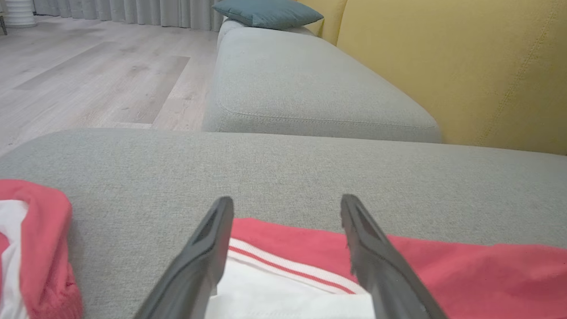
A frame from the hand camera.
The distance from the camera to point column 230, row 5 minus the distance to point column 107, row 303 comes out to 1.46 m.
Point column 63, row 53 has a depth from the camera of 1.92 m.
Measured from the camera, point column 53, row 272 is 0.15 m away.
